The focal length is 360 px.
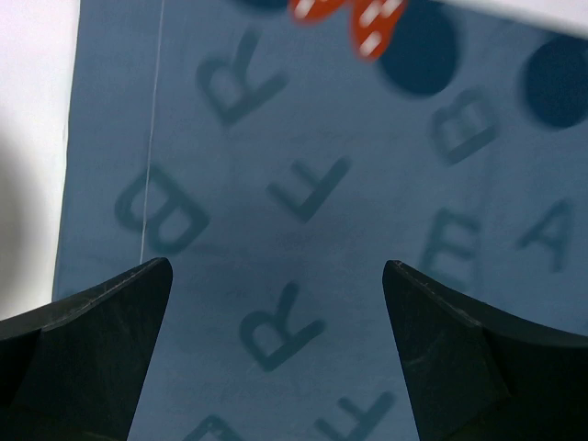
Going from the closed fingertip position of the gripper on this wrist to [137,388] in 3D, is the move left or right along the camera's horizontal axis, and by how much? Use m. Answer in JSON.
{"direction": "left", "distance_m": 0.046}

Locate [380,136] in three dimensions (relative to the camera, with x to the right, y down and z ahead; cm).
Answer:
(6.8, -6.7, 26.8)

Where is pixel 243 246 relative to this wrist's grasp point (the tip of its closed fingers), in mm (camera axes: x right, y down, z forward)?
(-28, -3, 103)

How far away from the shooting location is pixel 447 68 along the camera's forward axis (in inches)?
10.85

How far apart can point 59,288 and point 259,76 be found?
196 millimetres

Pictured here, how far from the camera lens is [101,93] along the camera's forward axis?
23.2 cm

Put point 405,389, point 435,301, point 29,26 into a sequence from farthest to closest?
point 405,389
point 29,26
point 435,301

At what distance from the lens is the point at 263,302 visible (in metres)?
0.257

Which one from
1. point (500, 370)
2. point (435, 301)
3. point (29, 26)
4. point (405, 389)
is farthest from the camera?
point (405, 389)

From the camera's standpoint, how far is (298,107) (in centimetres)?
25.6

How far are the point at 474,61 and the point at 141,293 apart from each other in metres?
0.295

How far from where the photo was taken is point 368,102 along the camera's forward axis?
0.265m

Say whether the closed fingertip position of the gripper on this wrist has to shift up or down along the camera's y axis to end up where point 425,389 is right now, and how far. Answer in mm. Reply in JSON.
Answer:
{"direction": "down", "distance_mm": 31}

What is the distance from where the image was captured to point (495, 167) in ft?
0.941

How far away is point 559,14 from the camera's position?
29.3cm

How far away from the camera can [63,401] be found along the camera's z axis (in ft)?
0.264

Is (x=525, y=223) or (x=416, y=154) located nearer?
(x=416, y=154)

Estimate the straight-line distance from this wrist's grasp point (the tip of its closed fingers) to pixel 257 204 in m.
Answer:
0.110

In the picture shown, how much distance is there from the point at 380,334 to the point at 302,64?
0.208 metres

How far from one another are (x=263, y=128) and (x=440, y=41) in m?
0.155

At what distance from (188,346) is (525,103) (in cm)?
32.3

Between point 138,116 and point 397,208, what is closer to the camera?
point 138,116

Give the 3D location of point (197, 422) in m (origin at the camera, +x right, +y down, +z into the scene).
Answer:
(-0.066, 0.139, 0.252)

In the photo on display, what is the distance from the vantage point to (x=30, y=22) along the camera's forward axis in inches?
8.78

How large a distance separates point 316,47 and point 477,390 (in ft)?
0.801

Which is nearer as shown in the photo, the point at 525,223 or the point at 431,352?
the point at 431,352

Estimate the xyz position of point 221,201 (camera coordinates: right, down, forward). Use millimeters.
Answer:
(-47, -17, 249)
